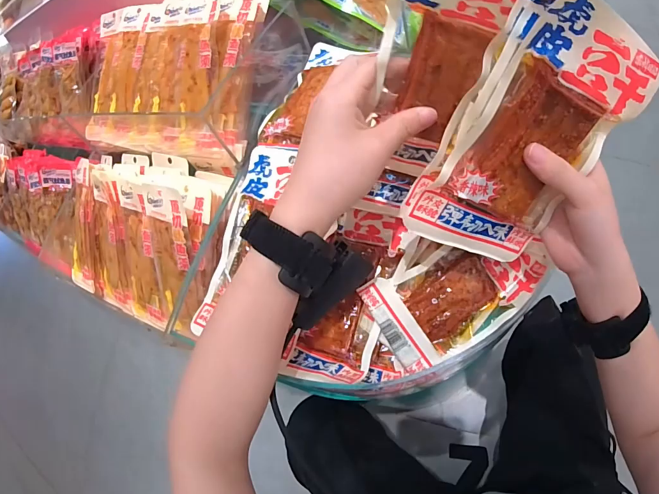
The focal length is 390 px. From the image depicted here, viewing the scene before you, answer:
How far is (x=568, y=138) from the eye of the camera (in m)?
0.196

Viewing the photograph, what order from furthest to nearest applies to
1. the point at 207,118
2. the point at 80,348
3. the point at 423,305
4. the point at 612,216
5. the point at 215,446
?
the point at 80,348, the point at 207,118, the point at 423,305, the point at 215,446, the point at 612,216

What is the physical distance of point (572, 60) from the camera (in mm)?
166

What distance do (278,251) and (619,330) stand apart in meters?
0.248

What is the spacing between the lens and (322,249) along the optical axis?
0.236 m

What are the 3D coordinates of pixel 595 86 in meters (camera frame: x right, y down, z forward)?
(0.148, -0.093, 0.171)

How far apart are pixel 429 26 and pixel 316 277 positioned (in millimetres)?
168

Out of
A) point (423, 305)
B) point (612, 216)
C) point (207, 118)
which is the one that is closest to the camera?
point (612, 216)

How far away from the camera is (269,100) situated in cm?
41.0

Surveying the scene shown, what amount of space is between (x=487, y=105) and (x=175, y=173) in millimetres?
331

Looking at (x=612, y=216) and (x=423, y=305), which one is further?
(x=423, y=305)

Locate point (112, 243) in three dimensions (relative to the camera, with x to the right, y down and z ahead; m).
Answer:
(-0.266, -0.003, 0.425)

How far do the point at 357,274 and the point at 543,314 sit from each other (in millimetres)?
159

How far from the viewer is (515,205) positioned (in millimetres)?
234

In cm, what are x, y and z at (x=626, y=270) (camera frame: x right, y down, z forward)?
(20.2, 1.7, 21.3)

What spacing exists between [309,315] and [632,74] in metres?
0.268

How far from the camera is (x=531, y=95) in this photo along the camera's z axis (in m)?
0.186

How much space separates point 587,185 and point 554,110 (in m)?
0.052

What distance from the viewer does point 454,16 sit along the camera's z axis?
192 millimetres

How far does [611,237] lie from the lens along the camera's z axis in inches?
8.17

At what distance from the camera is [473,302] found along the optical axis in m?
0.312

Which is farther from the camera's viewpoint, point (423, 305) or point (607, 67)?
point (423, 305)
